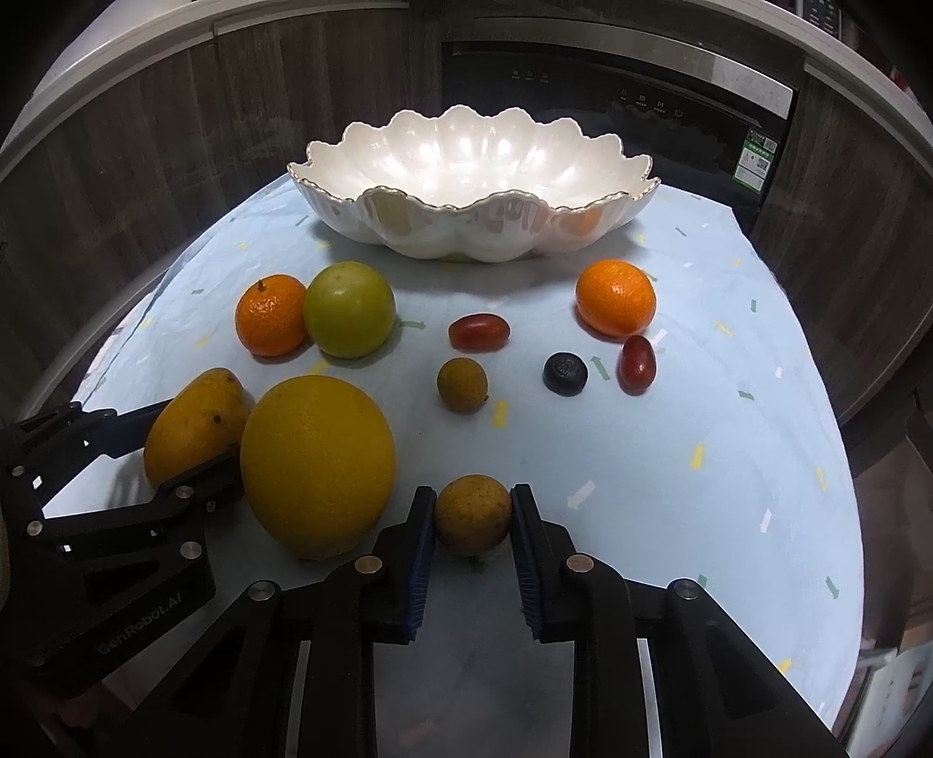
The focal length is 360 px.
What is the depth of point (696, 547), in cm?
11.7
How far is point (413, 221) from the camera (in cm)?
16.3
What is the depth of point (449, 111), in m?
0.298
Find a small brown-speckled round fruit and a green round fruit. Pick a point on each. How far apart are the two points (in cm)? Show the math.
Small brown-speckled round fruit: at (474, 515), depth ≈ 10.3 cm
Green round fruit: at (349, 309), depth ≈ 15.3 cm
Gap in the image plane ≈ 9.4 cm
Depth gap = 15.3 - 10.3 = 5.0 cm
Straight-line distance = √(gap in the image plane² + depth gap²) = √(9.4² + 5.0²) = 10.6 cm
